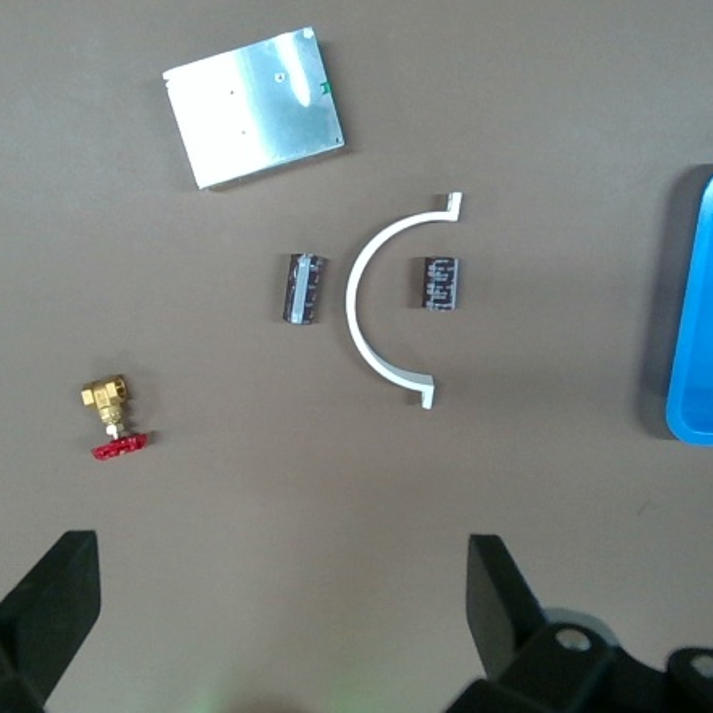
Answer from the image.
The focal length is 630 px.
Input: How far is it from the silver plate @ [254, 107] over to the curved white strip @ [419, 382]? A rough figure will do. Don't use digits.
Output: twenty-eight centimetres
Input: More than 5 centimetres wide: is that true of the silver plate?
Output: yes
